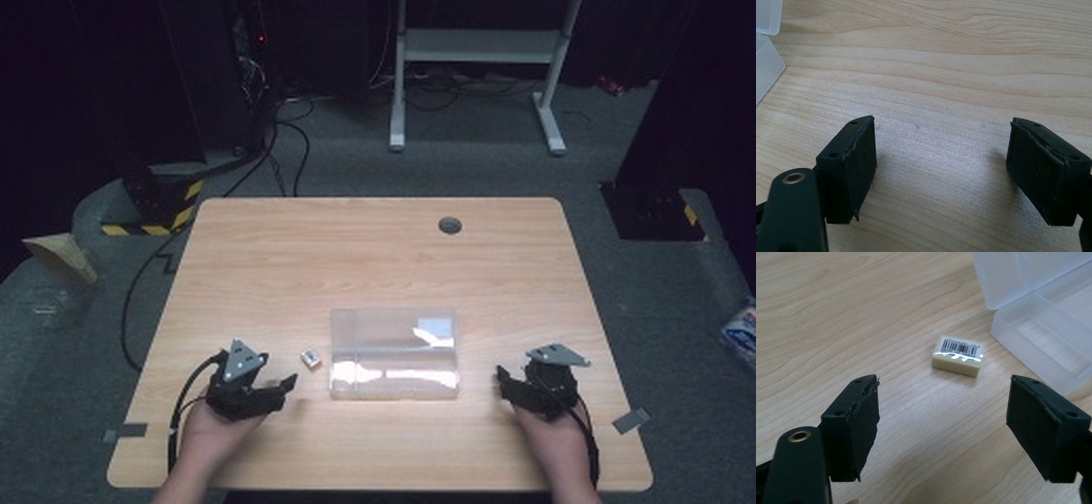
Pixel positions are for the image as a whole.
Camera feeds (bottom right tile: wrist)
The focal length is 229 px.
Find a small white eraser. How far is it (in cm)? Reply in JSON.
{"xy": [956, 356], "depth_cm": 15.0}
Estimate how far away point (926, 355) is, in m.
0.17
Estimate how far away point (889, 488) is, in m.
0.12
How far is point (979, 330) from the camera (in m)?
0.18
